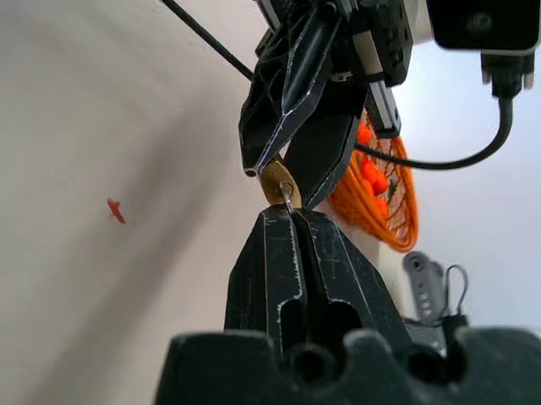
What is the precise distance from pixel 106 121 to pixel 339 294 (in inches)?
7.71

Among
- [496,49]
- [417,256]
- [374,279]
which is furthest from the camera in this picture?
[417,256]

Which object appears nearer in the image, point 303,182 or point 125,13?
point 303,182

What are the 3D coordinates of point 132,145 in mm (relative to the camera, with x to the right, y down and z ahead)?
(-89, -37, 217)

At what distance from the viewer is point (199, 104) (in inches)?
11.38

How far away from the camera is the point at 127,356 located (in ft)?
0.575

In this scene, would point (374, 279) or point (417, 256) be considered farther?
point (417, 256)

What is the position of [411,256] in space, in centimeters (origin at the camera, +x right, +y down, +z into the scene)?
(20.5, 7.7, 48.0)

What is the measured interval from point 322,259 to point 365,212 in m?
0.315

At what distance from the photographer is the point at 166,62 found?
0.270m

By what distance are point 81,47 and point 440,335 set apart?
0.504 metres

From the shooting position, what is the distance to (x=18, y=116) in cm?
16.4

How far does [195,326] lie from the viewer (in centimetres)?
21.8

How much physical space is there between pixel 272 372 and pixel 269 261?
0.076ft

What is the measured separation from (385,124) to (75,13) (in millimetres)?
204

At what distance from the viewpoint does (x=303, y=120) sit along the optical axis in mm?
108

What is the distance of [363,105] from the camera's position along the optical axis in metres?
0.151

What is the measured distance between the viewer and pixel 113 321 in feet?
0.572

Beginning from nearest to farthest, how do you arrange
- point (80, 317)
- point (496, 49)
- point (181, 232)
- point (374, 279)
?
point (374, 279) < point (496, 49) < point (80, 317) < point (181, 232)

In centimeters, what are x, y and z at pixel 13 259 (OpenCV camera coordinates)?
(-11.2, 2.5, 14.5)

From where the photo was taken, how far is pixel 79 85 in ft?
0.649

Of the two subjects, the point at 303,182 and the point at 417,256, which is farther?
the point at 417,256
